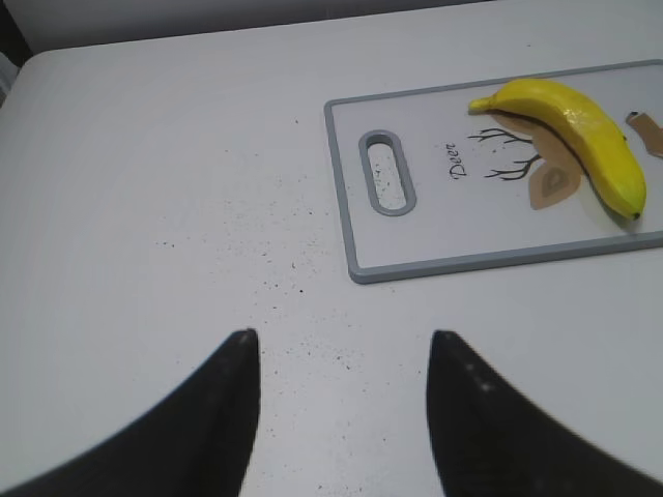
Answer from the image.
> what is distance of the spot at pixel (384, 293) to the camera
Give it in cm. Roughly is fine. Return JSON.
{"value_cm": 39}
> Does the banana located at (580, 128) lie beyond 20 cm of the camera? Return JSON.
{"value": true}
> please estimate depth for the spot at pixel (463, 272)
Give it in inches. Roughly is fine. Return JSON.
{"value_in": 16}
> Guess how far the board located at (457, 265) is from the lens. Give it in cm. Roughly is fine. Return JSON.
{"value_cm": 39}
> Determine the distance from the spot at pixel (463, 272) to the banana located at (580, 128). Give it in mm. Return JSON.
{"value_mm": 172}
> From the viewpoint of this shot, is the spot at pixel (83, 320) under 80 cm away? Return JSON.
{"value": true}
